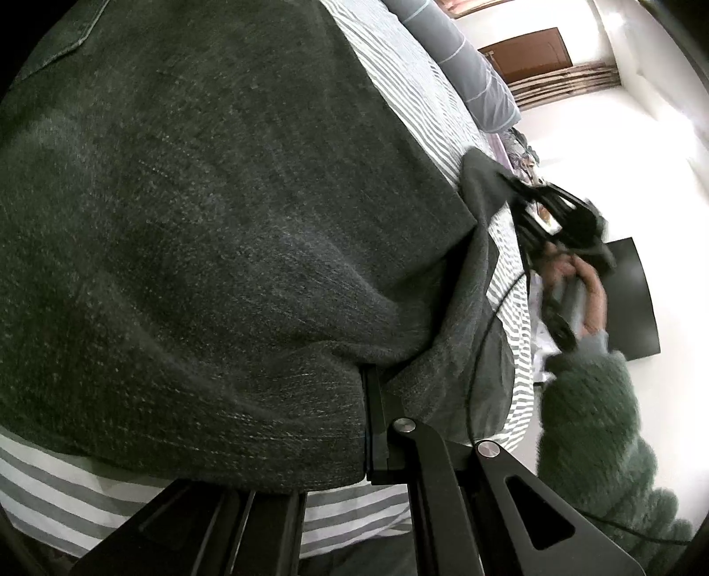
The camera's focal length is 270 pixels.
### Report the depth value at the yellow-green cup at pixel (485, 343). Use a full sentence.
I'd need a view that shows the yellow-green cup, and this one doesn't.

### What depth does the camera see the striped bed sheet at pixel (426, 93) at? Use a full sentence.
The photo places the striped bed sheet at pixel (426, 93) at a depth of 33.0 centimetres.

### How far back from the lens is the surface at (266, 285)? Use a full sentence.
The camera's distance to the surface at (266, 285) comes out to 9.0 centimetres.

